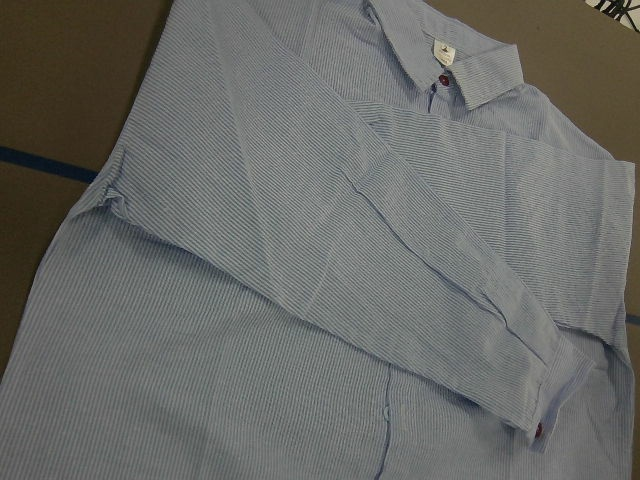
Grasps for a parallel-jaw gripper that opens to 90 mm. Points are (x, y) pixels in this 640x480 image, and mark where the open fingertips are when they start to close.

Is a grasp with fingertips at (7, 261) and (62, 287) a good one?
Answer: No

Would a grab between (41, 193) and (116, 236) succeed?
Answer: Yes

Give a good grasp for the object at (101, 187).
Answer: [[61, 195], [113, 221]]

